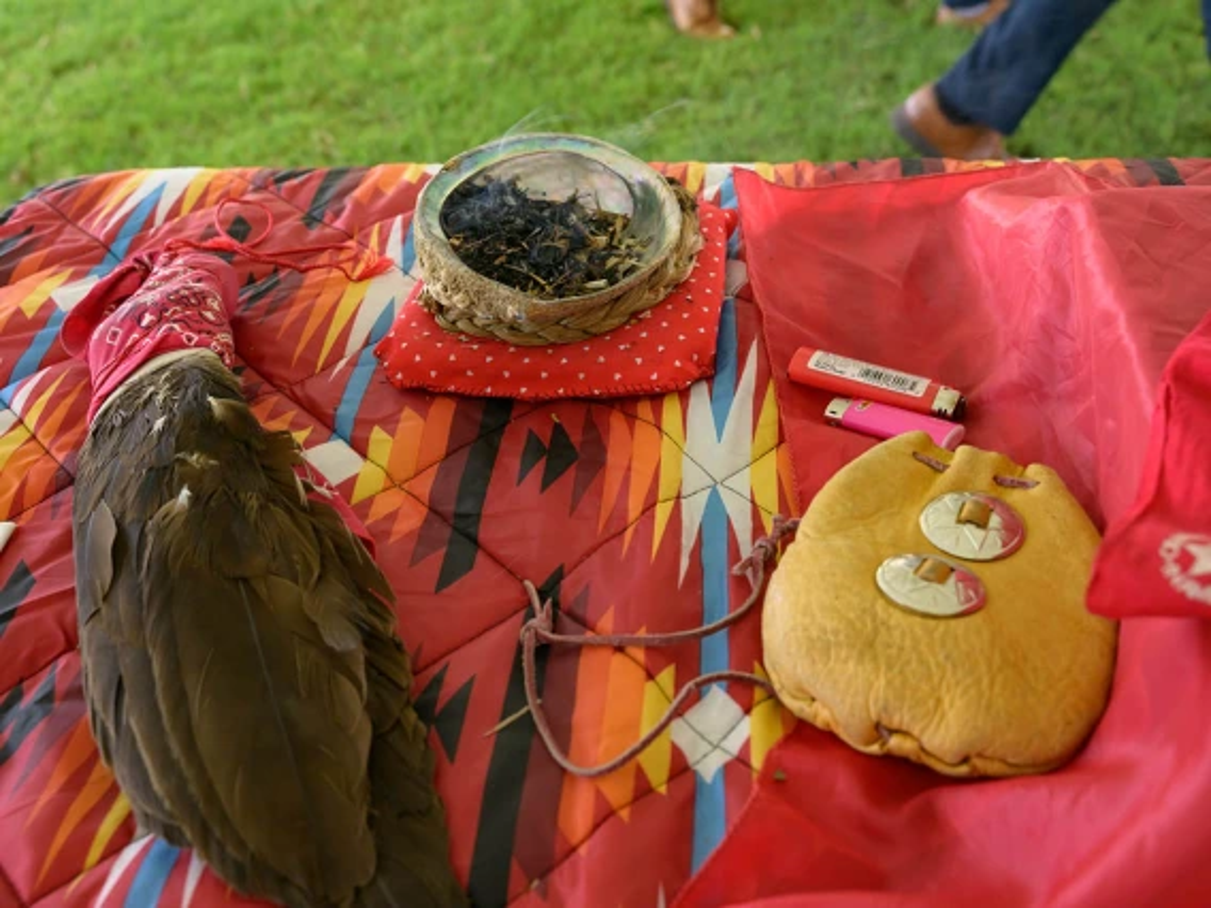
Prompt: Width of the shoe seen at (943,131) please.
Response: 0.4 feet

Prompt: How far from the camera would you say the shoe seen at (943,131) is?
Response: 9.8 feet

